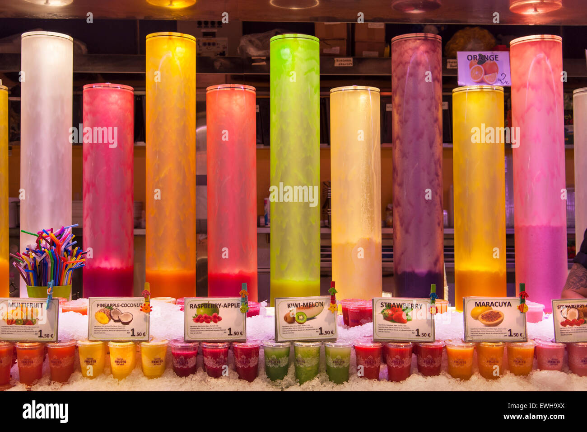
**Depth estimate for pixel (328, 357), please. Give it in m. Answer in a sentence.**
In this image, the depth of pixel (328, 357) is roughly 2.35 meters.

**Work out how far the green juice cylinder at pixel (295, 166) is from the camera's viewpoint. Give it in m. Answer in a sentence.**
The estimated depth of the green juice cylinder at pixel (295, 166) from the camera is 2.60 meters.

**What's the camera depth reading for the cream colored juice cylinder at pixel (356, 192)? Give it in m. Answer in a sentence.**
The z-distance from the camera to the cream colored juice cylinder at pixel (356, 192) is 2.65 meters.

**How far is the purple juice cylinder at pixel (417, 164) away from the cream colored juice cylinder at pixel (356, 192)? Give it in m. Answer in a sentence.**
The cream colored juice cylinder at pixel (356, 192) lies at a distance from the purple juice cylinder at pixel (417, 164) of about 0.21 meters.

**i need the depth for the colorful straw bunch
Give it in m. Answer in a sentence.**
The camera sees the colorful straw bunch at a depth of 2.58 meters.

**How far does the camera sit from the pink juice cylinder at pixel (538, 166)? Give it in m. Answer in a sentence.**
In this image, the depth of the pink juice cylinder at pixel (538, 166) is roughly 2.59 meters.

